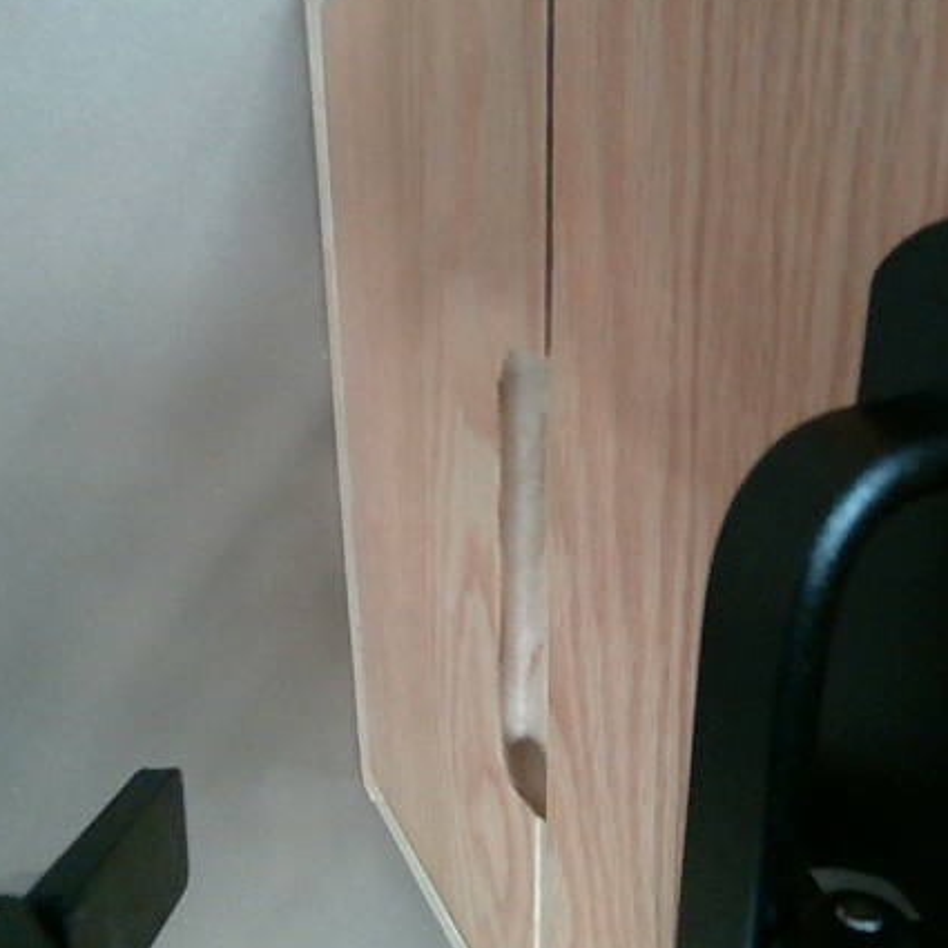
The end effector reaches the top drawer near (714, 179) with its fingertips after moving 0.047 metres right, 0.100 metres up and 0.010 metres back.
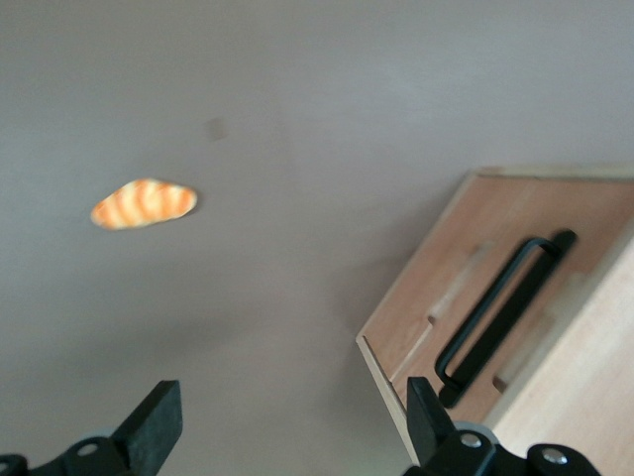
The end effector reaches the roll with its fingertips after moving 0.229 metres left, 0.046 metres up and 0.384 metres forward.
